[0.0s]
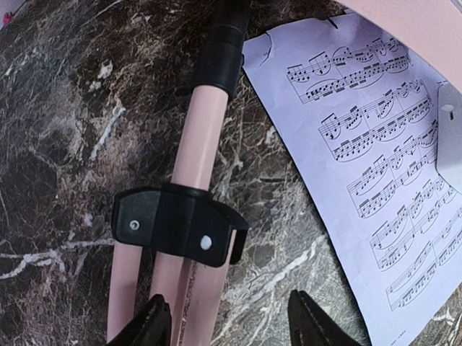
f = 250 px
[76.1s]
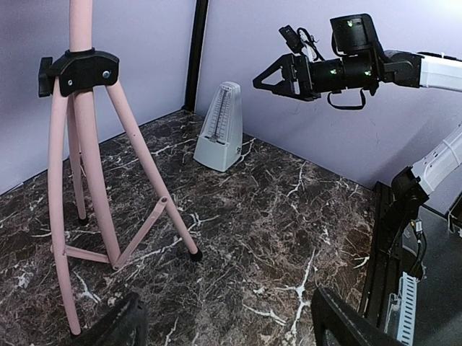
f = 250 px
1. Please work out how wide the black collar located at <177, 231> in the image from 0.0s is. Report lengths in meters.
0.030 m, roughly.
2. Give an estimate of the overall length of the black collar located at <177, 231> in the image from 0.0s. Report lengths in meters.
It measures roughly 0.059 m.
